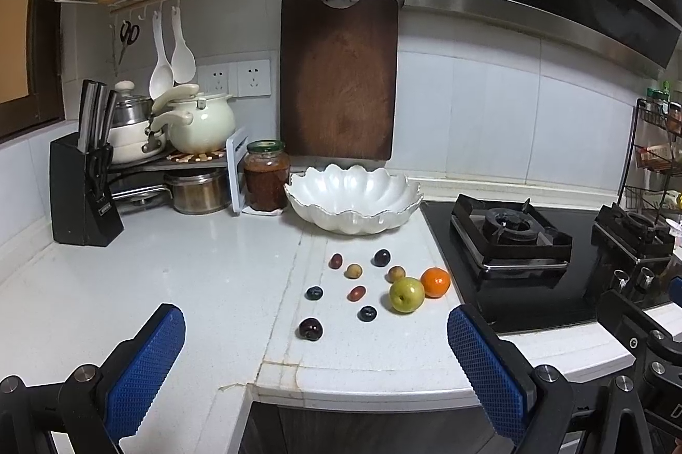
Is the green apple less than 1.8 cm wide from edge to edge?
No
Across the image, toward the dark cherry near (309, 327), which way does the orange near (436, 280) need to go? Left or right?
Left
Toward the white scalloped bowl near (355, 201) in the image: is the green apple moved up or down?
Up
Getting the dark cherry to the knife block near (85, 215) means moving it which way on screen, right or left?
Left
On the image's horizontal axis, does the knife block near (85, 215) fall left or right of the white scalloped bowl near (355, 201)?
Left
